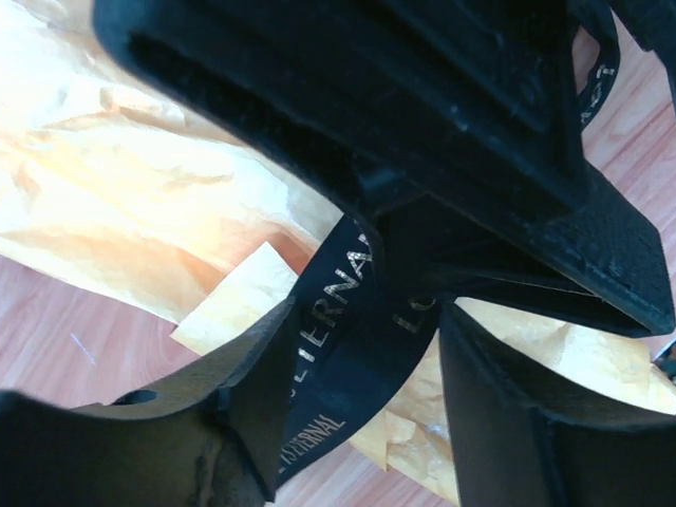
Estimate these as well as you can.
The camera sees the black printed strap located at (367, 330) at a depth of 15 cm.
